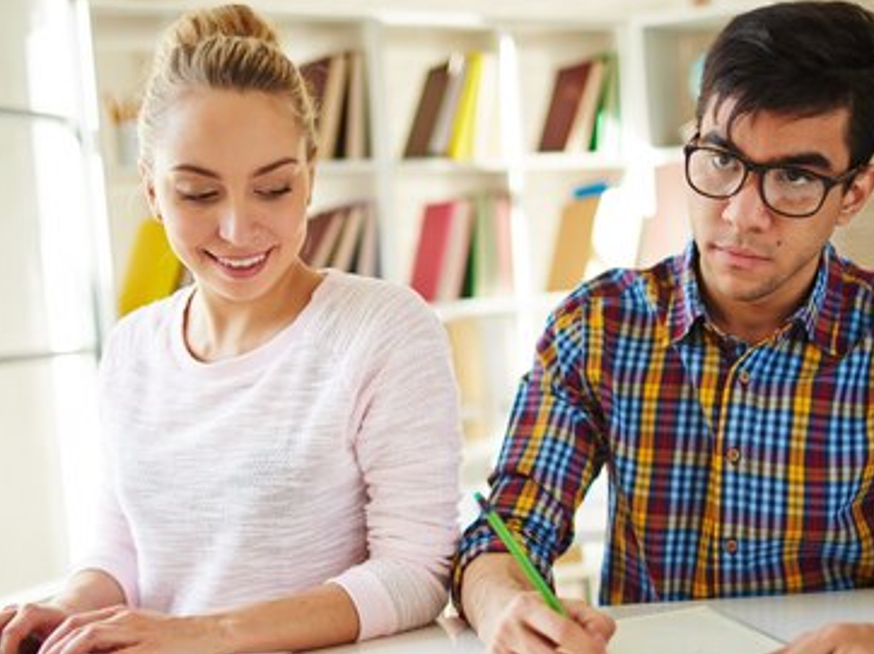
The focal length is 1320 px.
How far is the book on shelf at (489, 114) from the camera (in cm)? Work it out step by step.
Opposite edges: (487, 53), (487, 162)
Real size ≈ 35.2 cm
Apparent size = 162 - 53 = 109 px
Depth = focal length · real size / apparent size = 1320 · 35.2 / 109 = 426.3 cm
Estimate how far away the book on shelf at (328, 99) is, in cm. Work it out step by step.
Opposite edges: (324, 55), (342, 157)
Real size ≈ 30.7 cm
Apparent size = √((342 - 324)² + (157 - 55)²) = 104 px
Depth = focal length · real size / apparent size = 1320 · 30.7 / 104 = 389.7 cm
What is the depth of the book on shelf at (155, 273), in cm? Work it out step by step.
Opposite edges: (152, 217), (124, 316)
Real size ≈ 29.4 cm
Apparent size = √((152 - 124)² + (316 - 217)²) = 103 px
Depth = focal length · real size / apparent size = 1320 · 29.4 / 103 = 376.8 cm
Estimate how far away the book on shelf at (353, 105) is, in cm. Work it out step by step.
Opposite edges: (353, 50), (353, 160)
Real size ≈ 32.5 cm
Apparent size = 160 - 50 = 110 px
Depth = focal length · real size / apparent size = 1320 · 32.5 / 110 = 390.0 cm
